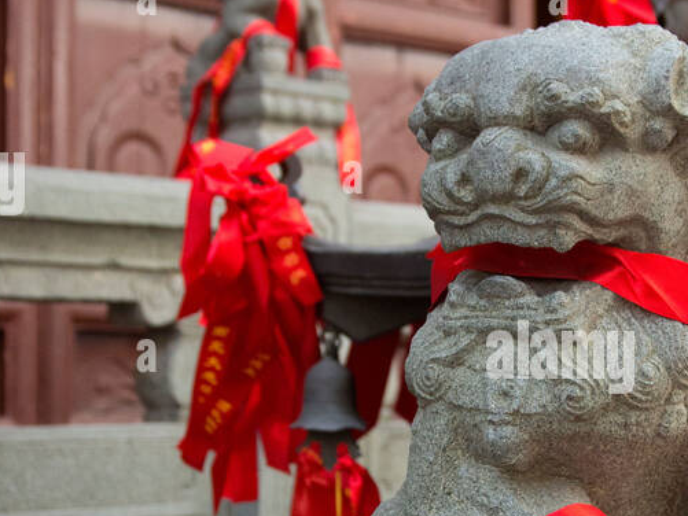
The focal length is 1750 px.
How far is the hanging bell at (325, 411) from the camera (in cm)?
288.9
